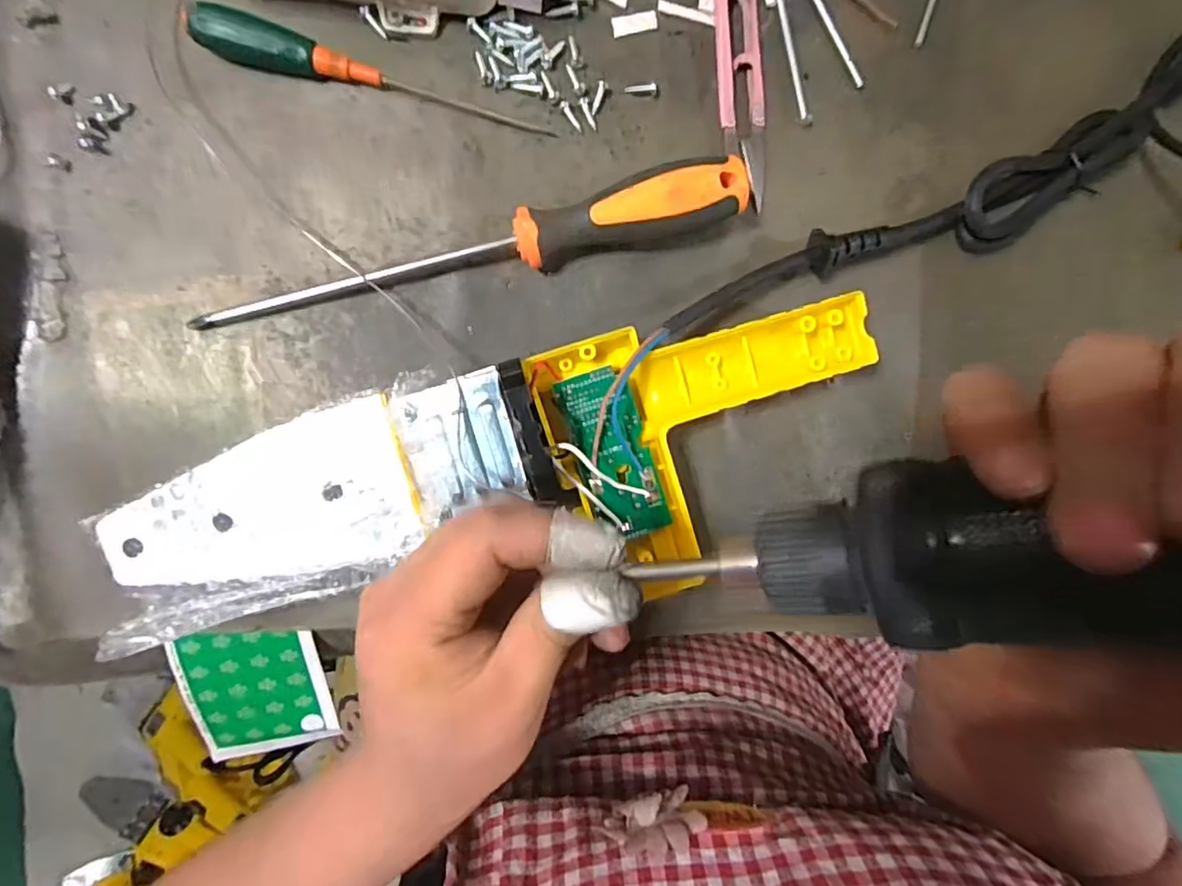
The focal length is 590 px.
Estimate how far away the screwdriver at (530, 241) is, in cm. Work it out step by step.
Edge pixels: (197, 328), (751, 172)
Actual size across the view ≈ 24.5 cm
Size in the image = √((751 − 197)² + (328 − 172)²) = 576 px
Depth = focal length × actual size ÷ size in the image = 590 × 24.5 ÷ 576 = 25.1 cm
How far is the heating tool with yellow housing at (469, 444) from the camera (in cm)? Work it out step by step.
Edge pixels: (152, 489), (880, 360)
Actual size across the view ≈ 31.0 cm
Size in the image = √((880 − 152)² + (489 − 360)²) = 739 px
Depth = focal length × actual size ÷ size in the image = 590 × 31.0 ÷ 739 = 24.7 cm
